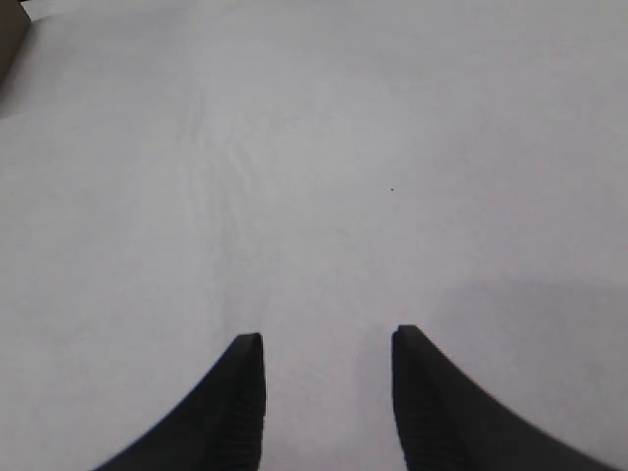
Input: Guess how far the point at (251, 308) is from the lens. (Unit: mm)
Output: 229 mm
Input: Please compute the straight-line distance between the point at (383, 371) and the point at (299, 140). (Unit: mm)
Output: 150 mm
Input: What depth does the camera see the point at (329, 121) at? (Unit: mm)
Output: 300 mm
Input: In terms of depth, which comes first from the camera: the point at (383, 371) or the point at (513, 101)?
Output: The point at (383, 371)
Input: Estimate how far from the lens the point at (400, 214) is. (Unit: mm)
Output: 247 mm
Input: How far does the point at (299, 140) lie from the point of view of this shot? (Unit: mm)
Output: 294 mm
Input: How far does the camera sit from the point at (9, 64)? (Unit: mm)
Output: 406 mm
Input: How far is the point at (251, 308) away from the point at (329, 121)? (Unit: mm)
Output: 131 mm
